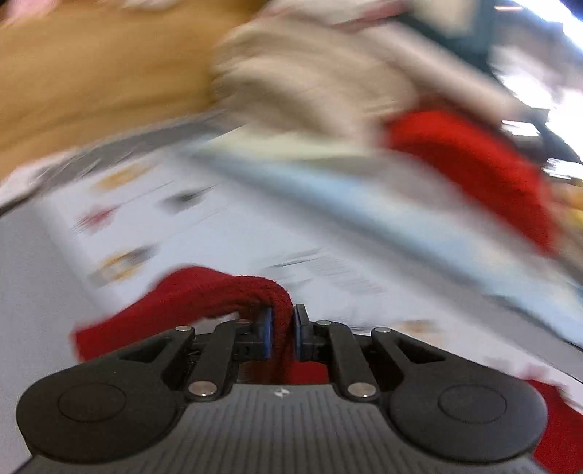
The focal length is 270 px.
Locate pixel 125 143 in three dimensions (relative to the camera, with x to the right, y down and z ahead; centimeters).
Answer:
(-43.8, -28.0, 62.3)

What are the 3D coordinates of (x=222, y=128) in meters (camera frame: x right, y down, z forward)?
(-0.194, -0.366, 0.791)

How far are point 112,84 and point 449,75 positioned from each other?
0.890m

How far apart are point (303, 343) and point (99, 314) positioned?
27.5 cm

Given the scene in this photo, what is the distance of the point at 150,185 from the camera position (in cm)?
48.0

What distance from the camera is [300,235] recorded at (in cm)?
44.6

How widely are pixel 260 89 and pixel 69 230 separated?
2.048 ft

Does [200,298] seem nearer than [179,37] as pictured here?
Yes

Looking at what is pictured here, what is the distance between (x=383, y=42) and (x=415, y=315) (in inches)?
26.76

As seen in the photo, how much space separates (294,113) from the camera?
0.670m

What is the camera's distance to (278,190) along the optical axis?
55.2 cm

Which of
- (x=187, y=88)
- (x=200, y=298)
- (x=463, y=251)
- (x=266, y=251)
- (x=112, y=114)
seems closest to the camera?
(x=200, y=298)

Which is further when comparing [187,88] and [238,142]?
[187,88]

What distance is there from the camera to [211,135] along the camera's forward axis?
72.8 centimetres

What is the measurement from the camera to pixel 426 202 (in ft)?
1.829

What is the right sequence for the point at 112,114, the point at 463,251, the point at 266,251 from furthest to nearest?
the point at 112,114 → the point at 463,251 → the point at 266,251

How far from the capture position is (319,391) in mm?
61

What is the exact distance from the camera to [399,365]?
0.069 metres

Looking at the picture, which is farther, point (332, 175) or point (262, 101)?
point (262, 101)

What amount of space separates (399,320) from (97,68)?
2.818 ft

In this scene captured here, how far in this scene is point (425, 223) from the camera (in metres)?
0.525

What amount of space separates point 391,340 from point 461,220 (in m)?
0.607

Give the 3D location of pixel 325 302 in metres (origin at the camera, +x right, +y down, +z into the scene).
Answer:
(0.054, 0.075, 0.345)
